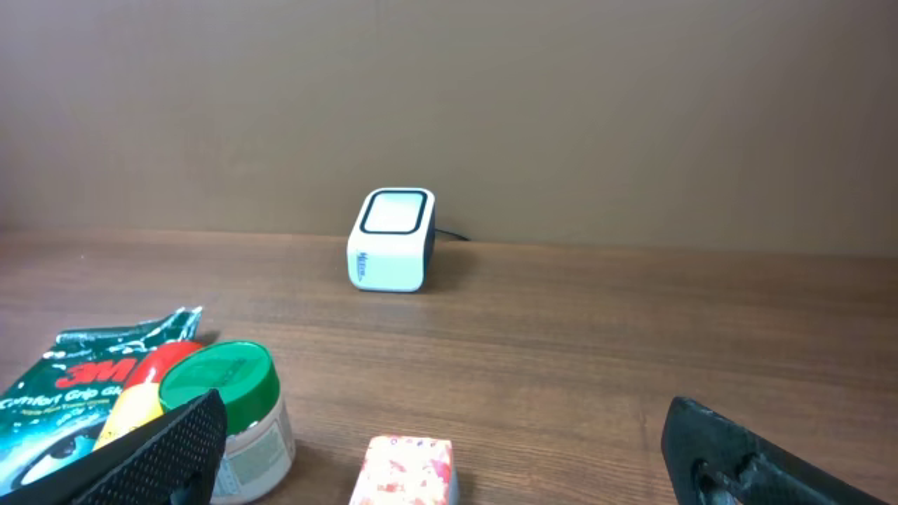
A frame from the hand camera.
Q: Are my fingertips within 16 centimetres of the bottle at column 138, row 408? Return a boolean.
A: false
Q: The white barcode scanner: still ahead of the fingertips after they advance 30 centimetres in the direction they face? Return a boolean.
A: true
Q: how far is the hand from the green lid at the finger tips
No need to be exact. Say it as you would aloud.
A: twenty-three centimetres
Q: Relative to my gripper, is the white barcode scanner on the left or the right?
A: left
